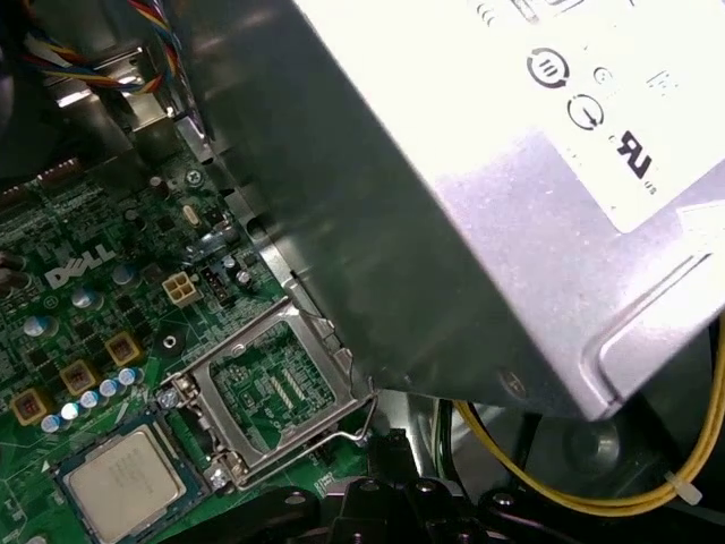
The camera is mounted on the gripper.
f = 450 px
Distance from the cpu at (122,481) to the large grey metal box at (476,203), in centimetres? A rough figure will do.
17 centimetres

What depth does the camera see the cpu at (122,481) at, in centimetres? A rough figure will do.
16 centimetres

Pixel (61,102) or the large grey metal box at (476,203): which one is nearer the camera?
the large grey metal box at (476,203)

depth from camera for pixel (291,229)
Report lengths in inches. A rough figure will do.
6 inches

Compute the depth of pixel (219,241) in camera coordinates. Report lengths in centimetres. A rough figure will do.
19 centimetres

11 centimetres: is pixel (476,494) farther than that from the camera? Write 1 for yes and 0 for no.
1

